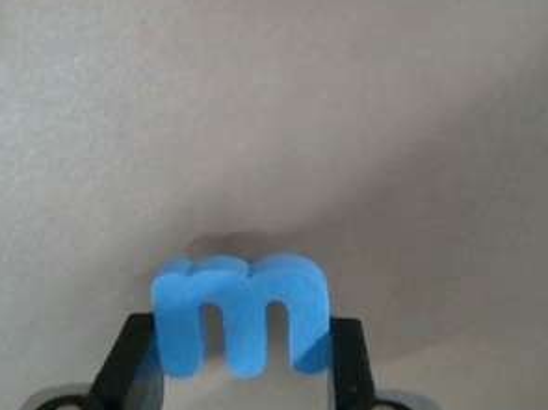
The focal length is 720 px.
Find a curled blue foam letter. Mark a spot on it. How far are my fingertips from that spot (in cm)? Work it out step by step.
Where the fingertips would meet: pixel (242, 378), depth ≈ 16.4 cm
Curled blue foam letter: pixel (221, 282), depth ≈ 14.6 cm
Forward = object depth − fingertip depth = 14.6 − 16.4 = -1.8 cm
Right of the fingertips ≈ -0.3 cm
Down from the fingertips ≈ -2.6 cm
Total distance = √(forward² + right² + down²) = √((-1.8)² + (-0.3)² + (-2.6)²) = 3.2 cm
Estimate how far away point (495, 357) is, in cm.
17.2
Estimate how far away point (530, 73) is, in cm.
16.3
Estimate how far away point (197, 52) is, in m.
0.16
